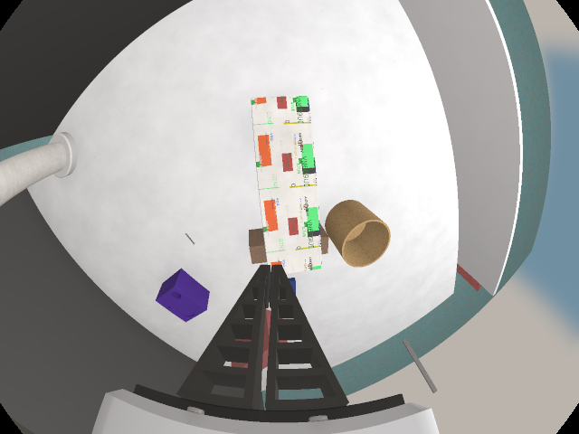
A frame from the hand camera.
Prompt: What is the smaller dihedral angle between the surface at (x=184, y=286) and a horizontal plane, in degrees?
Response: 89

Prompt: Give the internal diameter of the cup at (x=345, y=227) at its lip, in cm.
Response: 8.5

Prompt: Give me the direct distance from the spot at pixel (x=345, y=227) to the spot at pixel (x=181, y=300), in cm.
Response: 33.3

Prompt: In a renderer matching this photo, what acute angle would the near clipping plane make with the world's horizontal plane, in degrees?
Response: 27

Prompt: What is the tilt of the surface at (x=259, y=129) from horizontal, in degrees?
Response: 15

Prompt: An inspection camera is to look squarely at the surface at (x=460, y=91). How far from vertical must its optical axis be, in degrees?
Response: 90

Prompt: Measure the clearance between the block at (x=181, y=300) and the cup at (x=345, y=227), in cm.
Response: 28.0

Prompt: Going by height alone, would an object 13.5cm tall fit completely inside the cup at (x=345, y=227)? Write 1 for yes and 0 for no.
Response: 0

